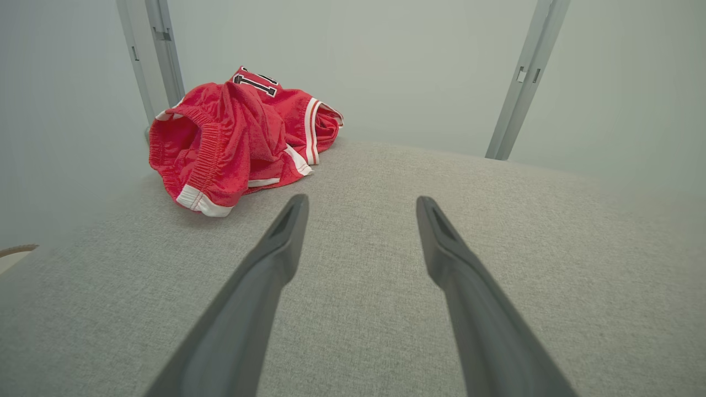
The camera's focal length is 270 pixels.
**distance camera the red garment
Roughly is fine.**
Close to 0.27m.

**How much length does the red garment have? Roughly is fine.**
0.23m or so.

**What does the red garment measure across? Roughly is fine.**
It's about 0.14m across.

